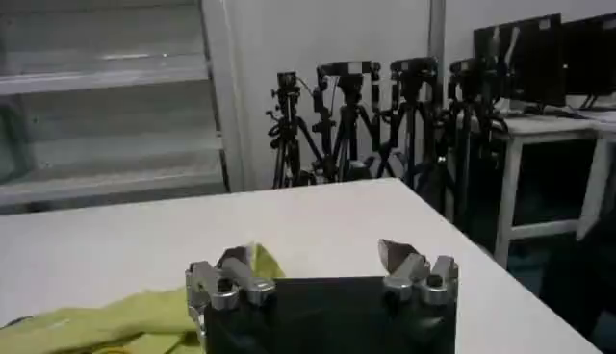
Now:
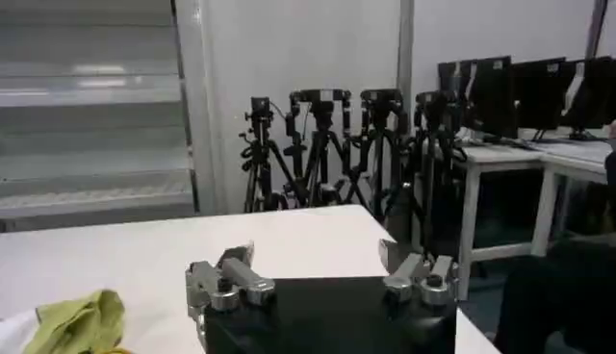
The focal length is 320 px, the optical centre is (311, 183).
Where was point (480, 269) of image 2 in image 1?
[518, 249]
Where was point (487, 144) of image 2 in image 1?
[529, 115]
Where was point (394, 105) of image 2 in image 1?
[427, 75]
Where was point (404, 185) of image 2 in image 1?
[439, 159]
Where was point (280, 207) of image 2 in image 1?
[309, 185]
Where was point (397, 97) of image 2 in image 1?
[430, 66]
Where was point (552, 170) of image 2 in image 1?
[606, 140]
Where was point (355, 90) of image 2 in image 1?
[385, 62]
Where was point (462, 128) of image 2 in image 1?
[501, 98]
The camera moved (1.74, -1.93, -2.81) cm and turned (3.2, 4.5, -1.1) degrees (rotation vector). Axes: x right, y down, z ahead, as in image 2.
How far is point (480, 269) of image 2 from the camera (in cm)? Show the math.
Match in image 1: (518, 249)
Lens distortion: small
Without the rotation = (518, 249) rotated by (-3.2, -4.5, 1.1) degrees = (485, 268)
Shift in x = 485 - 480 = 5 px, too small to triangulate
Estimated depth ~ 181.9 cm
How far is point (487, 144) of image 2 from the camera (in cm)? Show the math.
Match in image 1: (529, 115)
Lens distortion: small
Without the rotation = (529, 115) rotated by (-3.2, -4.5, 1.1) degrees = (493, 140)
Shift in x = 493 - 487 = 6 px, too small to triangulate
Estimated depth ~ 168.5 cm
